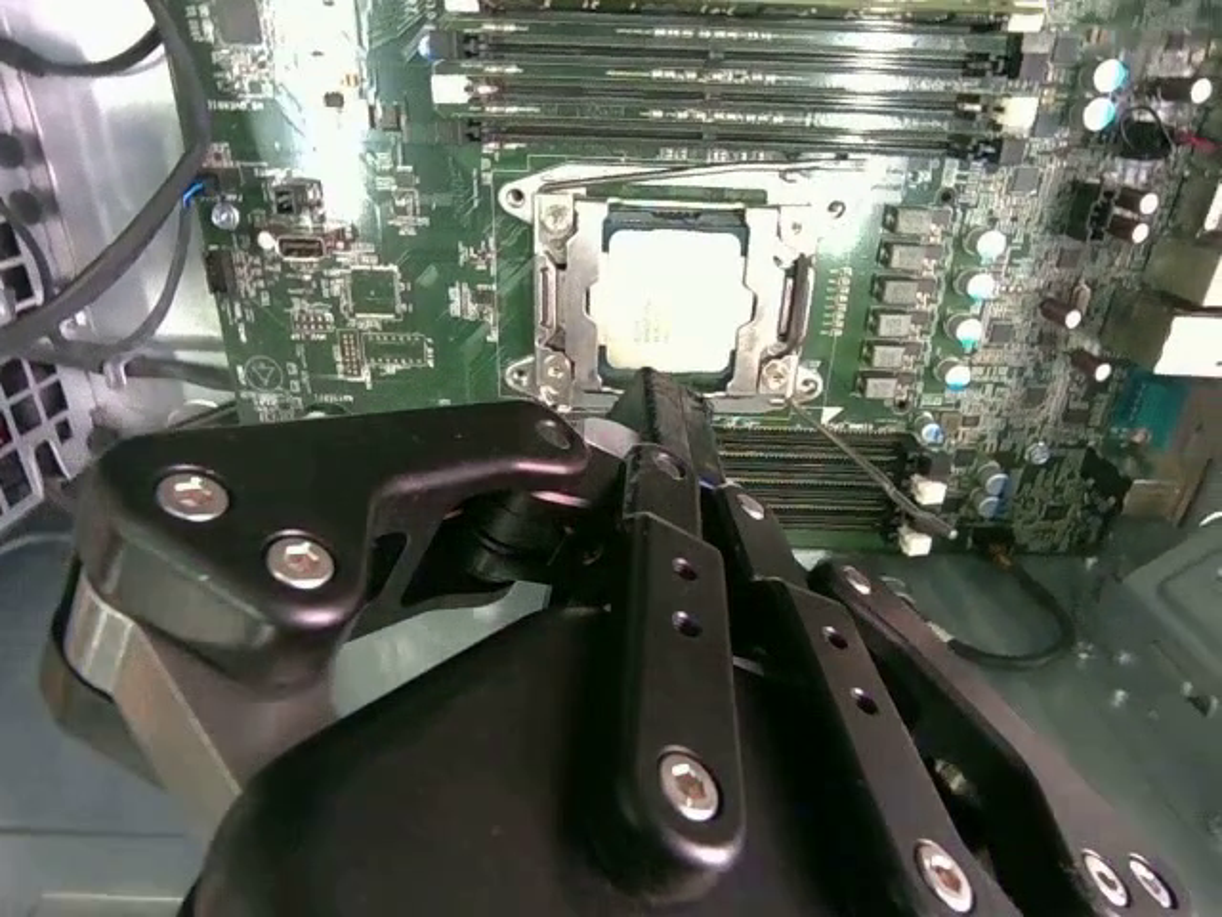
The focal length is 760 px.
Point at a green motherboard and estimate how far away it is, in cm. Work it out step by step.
Position in the image: (902, 218)
Edges: (209, 277), (1177, 277)
Apparent size = 1177 - 209 = 968 px
Real size ≈ 29.2 cm
Depth = focal length × real size / apparent size = 760 × 29.2 / 968 = 22.9 cm
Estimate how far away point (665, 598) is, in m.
0.085
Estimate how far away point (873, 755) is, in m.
0.076
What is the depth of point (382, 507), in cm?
8.4
